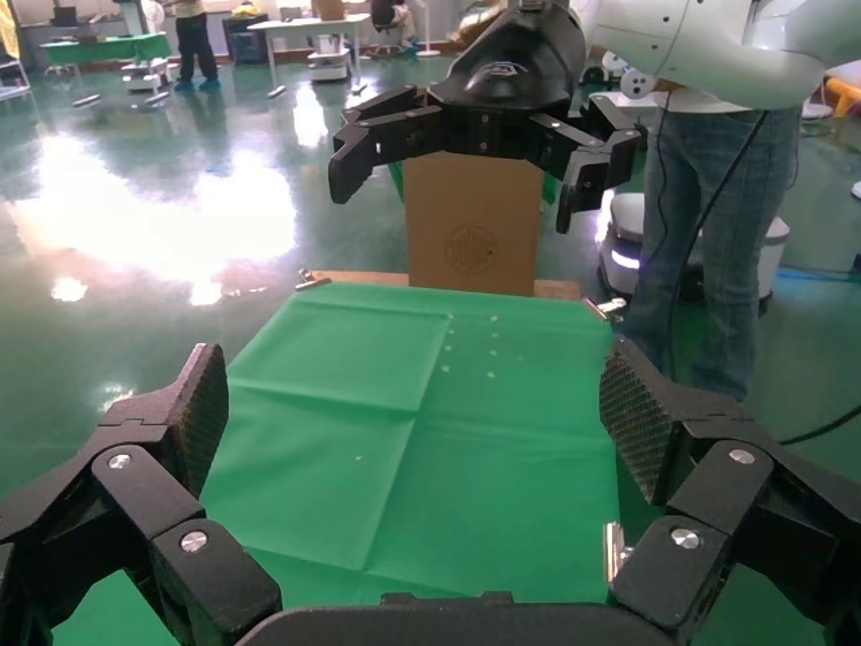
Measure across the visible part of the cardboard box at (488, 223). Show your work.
Actual span ≈ 36.6 cm
Opposite edges: (406, 217), (539, 228)
Apparent span = √((539 − 406)² + (228 − 217)²) = 133 px
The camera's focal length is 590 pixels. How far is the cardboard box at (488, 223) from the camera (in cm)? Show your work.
Depth = focal length × actual span / apparent span = 590 × 36.6 / 133 = 162.4 cm
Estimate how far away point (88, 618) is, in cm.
57.2
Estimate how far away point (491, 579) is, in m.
0.61
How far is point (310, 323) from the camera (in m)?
1.00
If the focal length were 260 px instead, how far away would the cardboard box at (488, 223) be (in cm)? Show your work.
Depth = focal length × actual span / apparent span = 260 × 36.6 / 133 = 71.5 cm
